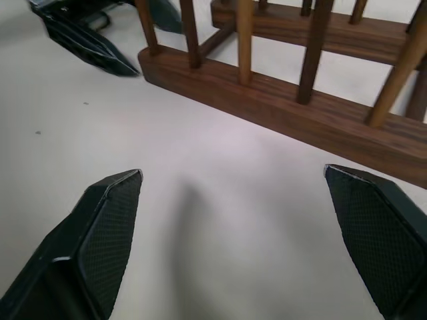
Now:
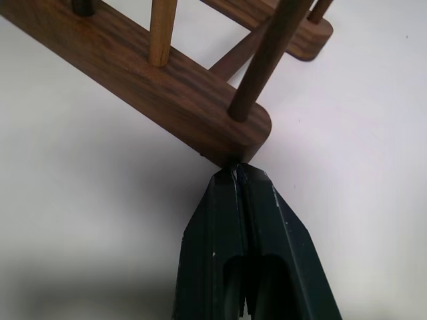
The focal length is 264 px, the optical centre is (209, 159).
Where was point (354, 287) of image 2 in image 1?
out of view
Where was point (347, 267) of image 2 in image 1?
out of view
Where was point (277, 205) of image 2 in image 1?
on the gripper
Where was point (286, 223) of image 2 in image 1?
on the gripper
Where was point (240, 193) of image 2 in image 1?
on the gripper
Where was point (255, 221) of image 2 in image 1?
on the gripper
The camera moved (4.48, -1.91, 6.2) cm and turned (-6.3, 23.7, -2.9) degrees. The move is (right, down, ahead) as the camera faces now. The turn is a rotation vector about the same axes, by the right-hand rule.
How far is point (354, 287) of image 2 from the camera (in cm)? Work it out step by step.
Same point in image 1: out of view, so can't triangulate
Estimated depth ≈ 9.6 cm
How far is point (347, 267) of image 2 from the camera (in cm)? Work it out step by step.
Same point in image 1: out of view, so can't triangulate
Estimated depth ≈ 9.9 cm
